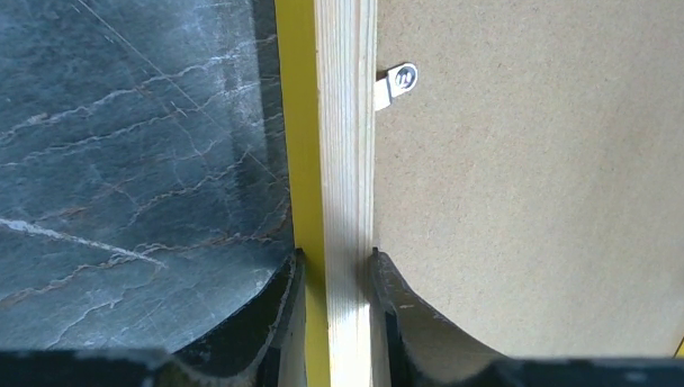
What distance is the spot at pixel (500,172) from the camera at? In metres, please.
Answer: approximately 0.172 m
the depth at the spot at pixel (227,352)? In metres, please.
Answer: approximately 0.076 m
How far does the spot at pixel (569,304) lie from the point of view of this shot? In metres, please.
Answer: approximately 0.249 m
